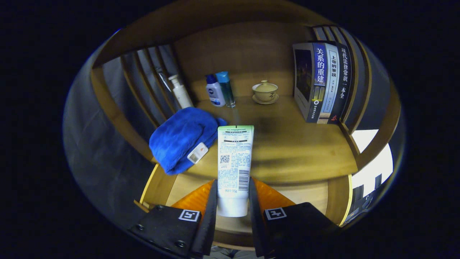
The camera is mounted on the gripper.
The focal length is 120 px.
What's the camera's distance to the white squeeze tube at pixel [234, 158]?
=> 121 mm
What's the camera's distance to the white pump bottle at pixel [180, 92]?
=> 361 mm
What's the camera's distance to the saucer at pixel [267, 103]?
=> 360 mm
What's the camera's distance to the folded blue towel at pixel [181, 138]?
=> 228 mm
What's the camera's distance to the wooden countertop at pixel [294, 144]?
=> 239 mm
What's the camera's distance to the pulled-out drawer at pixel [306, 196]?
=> 240 mm
